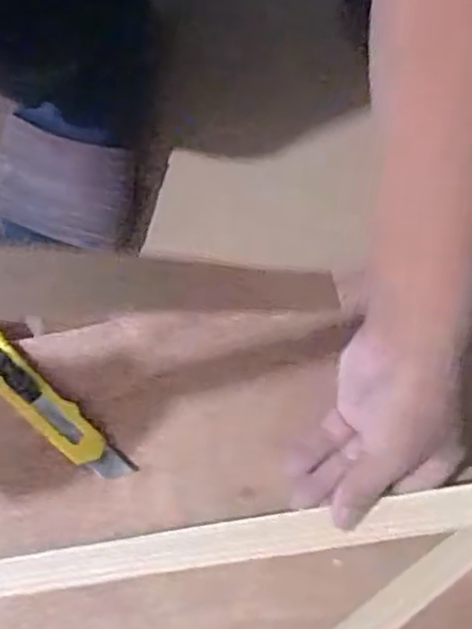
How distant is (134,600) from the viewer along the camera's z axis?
1.457ft

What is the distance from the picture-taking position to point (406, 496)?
44.4cm

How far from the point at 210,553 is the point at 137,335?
151mm

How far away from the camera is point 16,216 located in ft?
1.68

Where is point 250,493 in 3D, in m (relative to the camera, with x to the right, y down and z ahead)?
(0.008, 0.116, 0.461)

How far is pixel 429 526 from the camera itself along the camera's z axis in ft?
1.47

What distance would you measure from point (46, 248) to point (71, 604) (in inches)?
9.46

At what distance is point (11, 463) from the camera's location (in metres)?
0.47

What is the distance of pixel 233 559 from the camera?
0.45 metres

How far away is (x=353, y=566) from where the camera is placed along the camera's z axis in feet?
1.50

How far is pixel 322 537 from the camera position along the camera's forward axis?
17.62 inches

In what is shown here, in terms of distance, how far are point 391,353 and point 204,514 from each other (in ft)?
0.54

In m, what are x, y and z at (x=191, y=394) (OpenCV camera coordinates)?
(-0.031, 0.054, 0.480)

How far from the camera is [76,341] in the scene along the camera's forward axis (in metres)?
0.49

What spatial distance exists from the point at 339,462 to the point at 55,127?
29.2cm

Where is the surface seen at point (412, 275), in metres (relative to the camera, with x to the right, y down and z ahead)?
(0.087, -0.019, 0.371)
